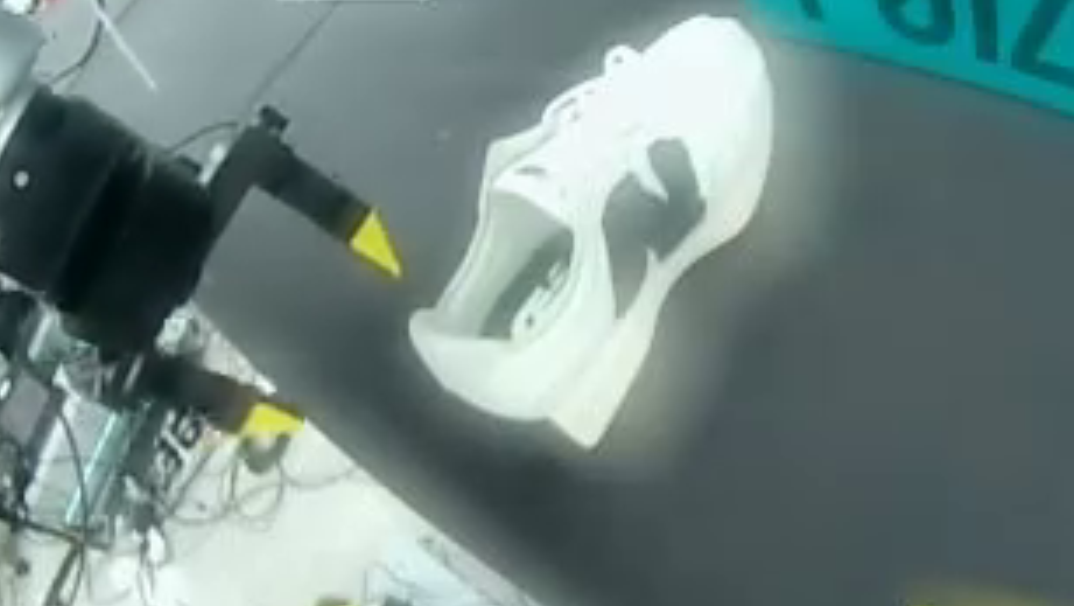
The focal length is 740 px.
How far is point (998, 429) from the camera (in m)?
0.33
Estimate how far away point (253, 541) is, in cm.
154.2
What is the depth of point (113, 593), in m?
1.71
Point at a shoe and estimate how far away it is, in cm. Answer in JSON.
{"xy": [641, 169], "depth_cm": 37.6}
